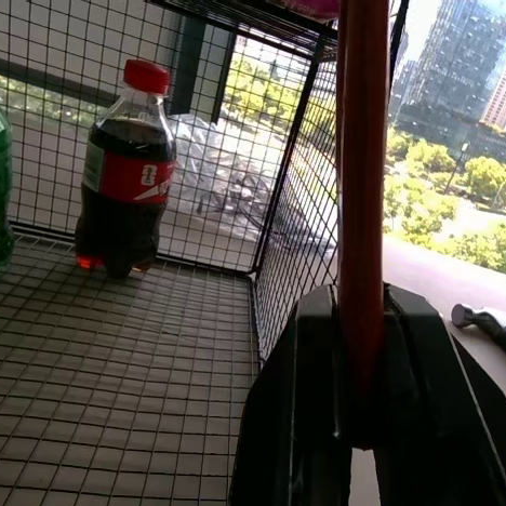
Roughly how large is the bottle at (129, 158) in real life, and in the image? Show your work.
Physical span ~ 15.2 cm
Opposite edges: (111, 277), (145, 61)
Apparent span = sqrt((145 - 111)**2 + (277 - 61)**2) = 219 px
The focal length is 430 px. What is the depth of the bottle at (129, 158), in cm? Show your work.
Distance = focal length * physical span / apparent span = 430 * 15.2 / 219 = 29.8 cm
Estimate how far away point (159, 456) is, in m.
0.207
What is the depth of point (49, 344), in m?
0.250
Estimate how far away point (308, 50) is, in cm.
28.5
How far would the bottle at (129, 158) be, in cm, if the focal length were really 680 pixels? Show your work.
Distance = focal length * physical span / apparent span = 680 * 15.2 / 219 = 47.2 cm
